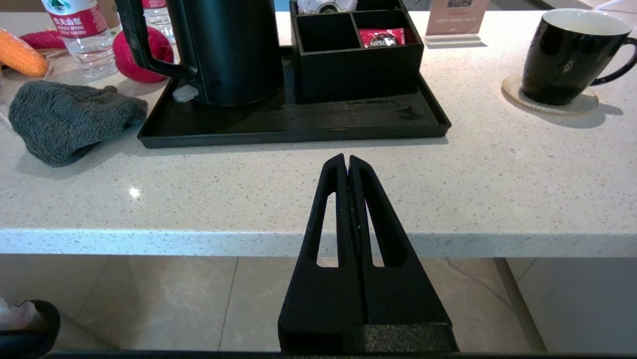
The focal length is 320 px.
In this image, the depth of the black cup at (x=567, y=55) is roughly 386 mm.
Looking at the black kettle at (x=234, y=50) and pixel (x=221, y=311), what sits nearer the lens is the black kettle at (x=234, y=50).
Between pixel (x=263, y=168) and pixel (x=67, y=290), the lens is nearest to pixel (x=263, y=168).
